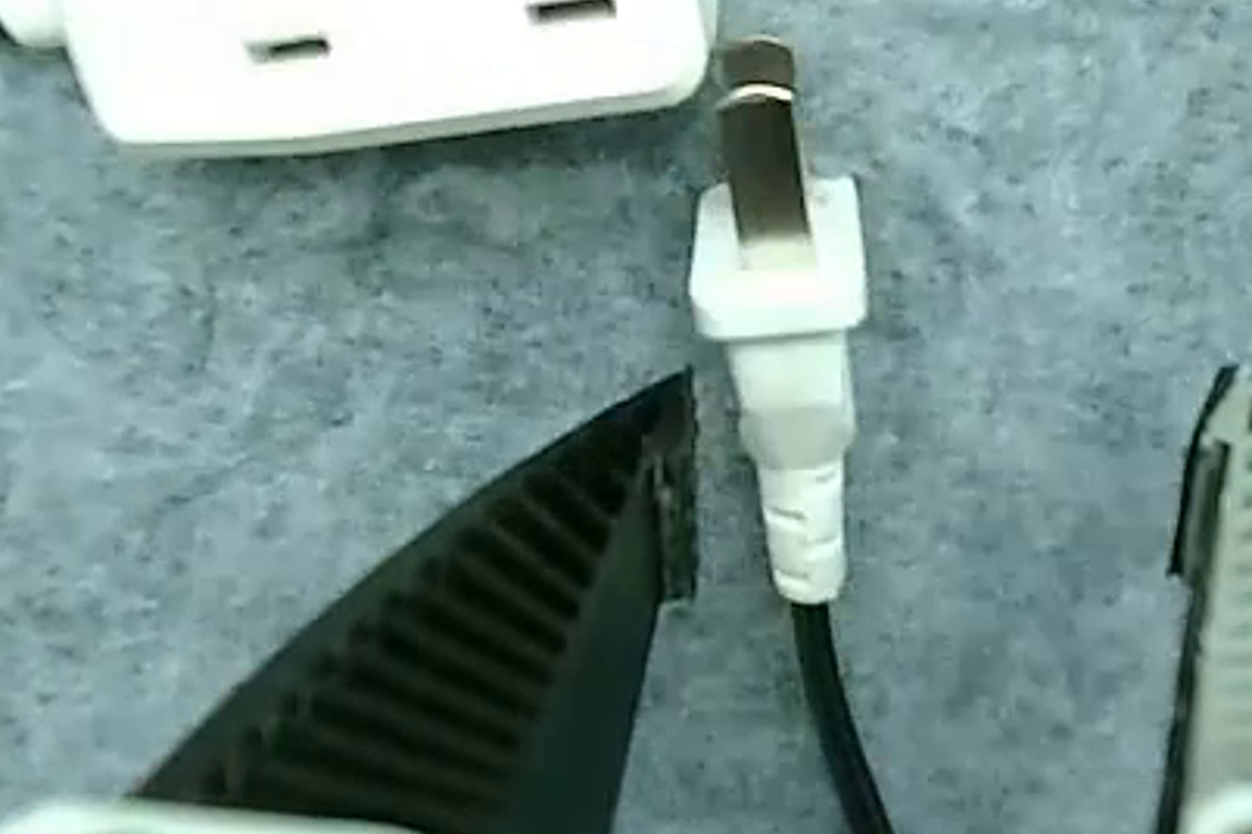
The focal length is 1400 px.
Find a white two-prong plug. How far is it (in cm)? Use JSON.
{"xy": [777, 266], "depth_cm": 12.2}
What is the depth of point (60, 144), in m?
0.134
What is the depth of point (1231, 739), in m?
0.085
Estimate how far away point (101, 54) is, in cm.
11.5
